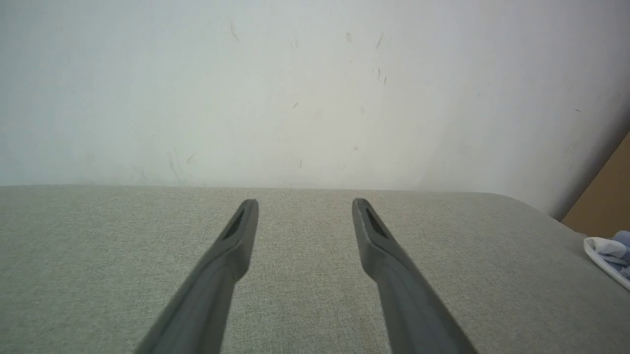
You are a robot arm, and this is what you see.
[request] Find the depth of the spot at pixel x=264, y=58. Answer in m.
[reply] 0.427 m, roughly.
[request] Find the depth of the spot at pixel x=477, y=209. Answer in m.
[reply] 0.396 m, roughly.
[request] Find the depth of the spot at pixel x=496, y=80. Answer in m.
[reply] 0.542 m, roughly.
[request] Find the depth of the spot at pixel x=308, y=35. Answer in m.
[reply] 0.424 m, roughly.
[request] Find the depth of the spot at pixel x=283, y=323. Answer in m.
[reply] 0.186 m, roughly.
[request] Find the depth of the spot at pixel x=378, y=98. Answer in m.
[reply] 0.505 m, roughly.
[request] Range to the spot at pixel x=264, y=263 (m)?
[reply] I'd say 0.237 m.
